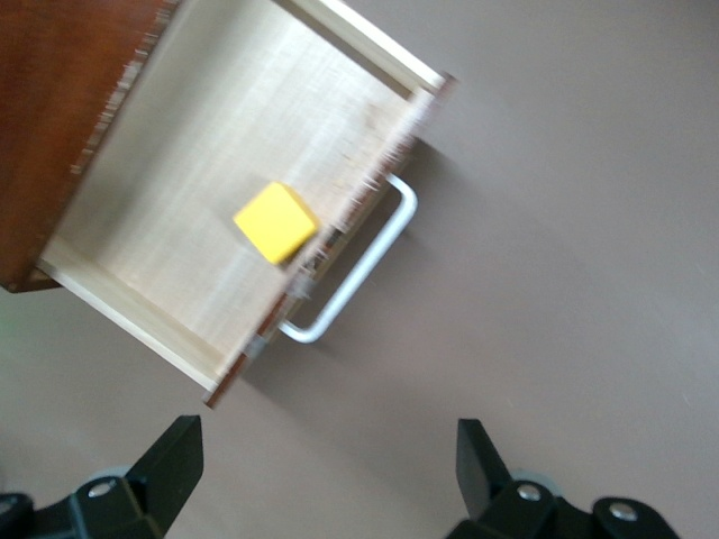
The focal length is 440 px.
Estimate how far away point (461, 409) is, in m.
0.510
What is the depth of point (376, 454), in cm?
52.7
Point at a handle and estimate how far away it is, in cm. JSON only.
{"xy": [306, 336], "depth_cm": 38.3}
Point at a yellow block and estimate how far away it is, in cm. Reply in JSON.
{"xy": [278, 221], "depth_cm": 35.3}
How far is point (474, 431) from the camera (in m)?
0.134
